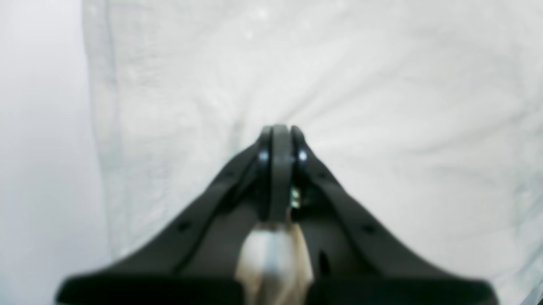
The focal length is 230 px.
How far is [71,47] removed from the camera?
0.106 m

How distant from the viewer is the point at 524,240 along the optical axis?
0.174 meters

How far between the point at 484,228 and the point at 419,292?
6.98 inches

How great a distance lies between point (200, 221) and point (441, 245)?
0.167 m

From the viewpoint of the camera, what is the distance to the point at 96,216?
0.114 m

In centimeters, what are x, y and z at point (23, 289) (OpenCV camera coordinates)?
(-11.5, 6.2, 10.2)

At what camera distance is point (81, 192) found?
11.1cm

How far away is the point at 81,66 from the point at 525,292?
32.6 cm

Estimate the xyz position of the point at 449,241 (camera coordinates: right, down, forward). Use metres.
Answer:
(0.118, 0.059, 0.156)

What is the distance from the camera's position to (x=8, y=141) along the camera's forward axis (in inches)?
3.80

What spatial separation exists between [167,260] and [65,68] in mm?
112

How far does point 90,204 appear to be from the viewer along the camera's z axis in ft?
0.369

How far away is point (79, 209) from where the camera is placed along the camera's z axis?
0.363 feet

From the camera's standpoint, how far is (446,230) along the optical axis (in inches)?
6.15
